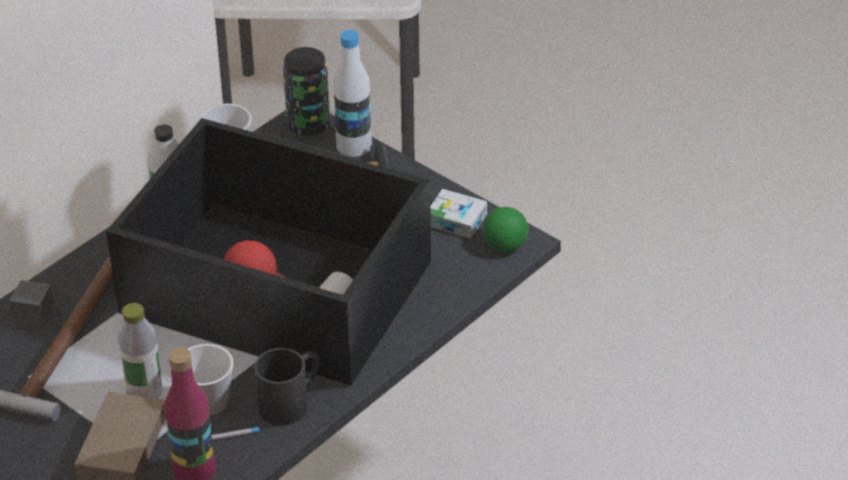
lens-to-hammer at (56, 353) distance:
3.02 metres
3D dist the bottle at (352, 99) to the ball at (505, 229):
0.36 metres
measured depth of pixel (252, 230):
3.25 metres
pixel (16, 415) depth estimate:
2.95 metres
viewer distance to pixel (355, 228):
3.20 metres
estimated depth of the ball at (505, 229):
3.17 metres
